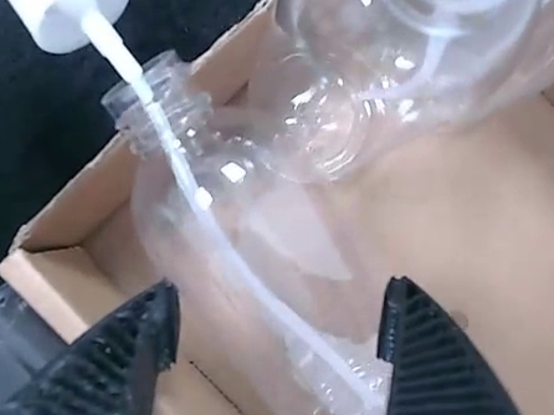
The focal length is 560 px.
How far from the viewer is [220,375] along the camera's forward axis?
170 millimetres

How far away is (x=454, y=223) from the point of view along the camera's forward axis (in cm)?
18.4

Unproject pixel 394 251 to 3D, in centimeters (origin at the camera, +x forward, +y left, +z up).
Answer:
(18.1, -3.7, -1.4)

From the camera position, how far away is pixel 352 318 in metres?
0.171

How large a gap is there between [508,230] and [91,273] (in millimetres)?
130

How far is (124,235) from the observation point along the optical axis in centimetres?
17.0

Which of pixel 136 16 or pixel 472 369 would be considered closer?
pixel 472 369

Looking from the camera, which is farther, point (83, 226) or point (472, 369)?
point (83, 226)

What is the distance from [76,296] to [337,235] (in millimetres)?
81

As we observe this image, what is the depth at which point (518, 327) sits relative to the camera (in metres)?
0.184

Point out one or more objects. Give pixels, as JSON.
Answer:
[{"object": "clear bottle", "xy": [242, 220]}]

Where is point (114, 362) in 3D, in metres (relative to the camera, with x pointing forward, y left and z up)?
(0.100, 0.030, -0.028)

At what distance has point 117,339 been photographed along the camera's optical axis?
0.347 feet

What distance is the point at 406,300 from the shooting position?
12.2 cm

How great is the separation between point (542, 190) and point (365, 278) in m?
0.063

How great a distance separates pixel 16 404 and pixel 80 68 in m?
0.115

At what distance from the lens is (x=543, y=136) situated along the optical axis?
18.9cm
